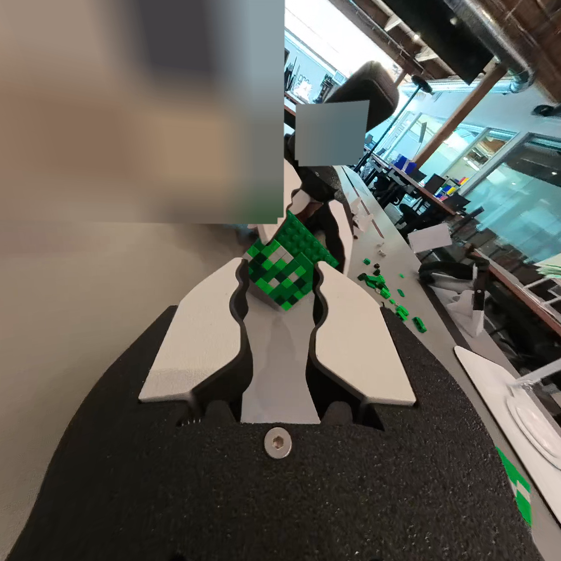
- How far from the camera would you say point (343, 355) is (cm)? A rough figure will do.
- 7 cm
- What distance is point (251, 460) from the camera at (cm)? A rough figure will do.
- 5 cm
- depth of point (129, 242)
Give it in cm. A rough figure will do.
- 19 cm
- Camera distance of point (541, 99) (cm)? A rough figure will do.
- 411 cm
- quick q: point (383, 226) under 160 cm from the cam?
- yes
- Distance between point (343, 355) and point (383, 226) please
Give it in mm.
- 926 mm
